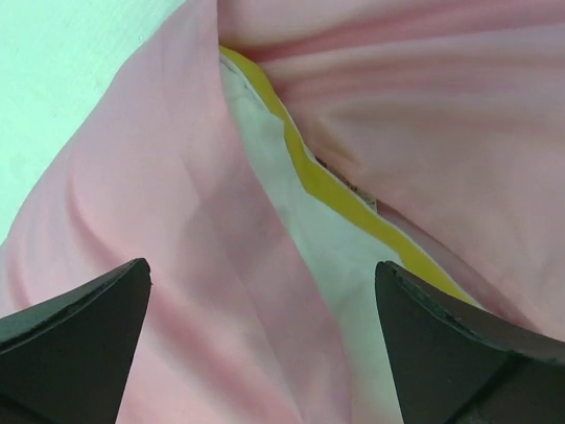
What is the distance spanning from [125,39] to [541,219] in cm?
27.5

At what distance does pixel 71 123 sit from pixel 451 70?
0.245 meters

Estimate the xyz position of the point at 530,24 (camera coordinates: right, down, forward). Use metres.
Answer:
(0.126, -0.095, 0.210)

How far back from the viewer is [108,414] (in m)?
0.111

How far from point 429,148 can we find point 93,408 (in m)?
0.209

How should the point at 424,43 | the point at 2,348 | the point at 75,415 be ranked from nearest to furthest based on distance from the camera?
1. the point at 2,348
2. the point at 75,415
3. the point at 424,43

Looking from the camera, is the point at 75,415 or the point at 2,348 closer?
the point at 2,348

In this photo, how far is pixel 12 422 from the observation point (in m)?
0.071

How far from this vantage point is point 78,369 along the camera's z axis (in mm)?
95

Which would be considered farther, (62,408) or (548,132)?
(548,132)

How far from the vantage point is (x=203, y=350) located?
20.7 cm

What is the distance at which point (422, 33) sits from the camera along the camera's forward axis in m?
0.220

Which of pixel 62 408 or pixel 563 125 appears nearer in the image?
pixel 62 408

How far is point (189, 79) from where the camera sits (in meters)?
0.205

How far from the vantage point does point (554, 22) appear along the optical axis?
208 mm

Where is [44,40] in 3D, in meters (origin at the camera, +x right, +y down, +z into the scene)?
(-0.159, -0.115, 0.272)

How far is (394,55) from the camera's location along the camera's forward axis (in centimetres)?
22.6

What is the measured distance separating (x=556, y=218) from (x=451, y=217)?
5.8cm

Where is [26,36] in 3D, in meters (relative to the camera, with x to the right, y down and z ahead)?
(-0.173, -0.119, 0.274)

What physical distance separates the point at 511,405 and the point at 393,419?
0.544 ft

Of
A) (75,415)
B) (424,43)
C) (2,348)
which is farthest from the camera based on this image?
(424,43)

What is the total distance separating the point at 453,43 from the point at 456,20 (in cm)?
1.1

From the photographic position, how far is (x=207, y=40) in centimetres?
20.6
